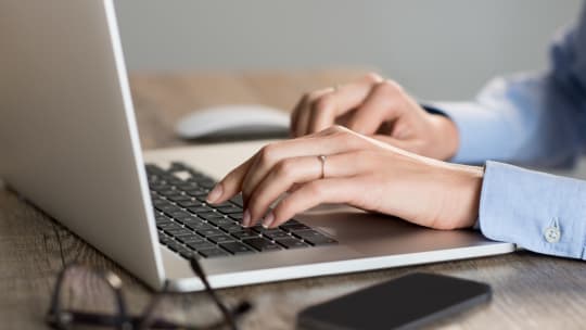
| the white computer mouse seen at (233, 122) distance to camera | 1200 millimeters. |
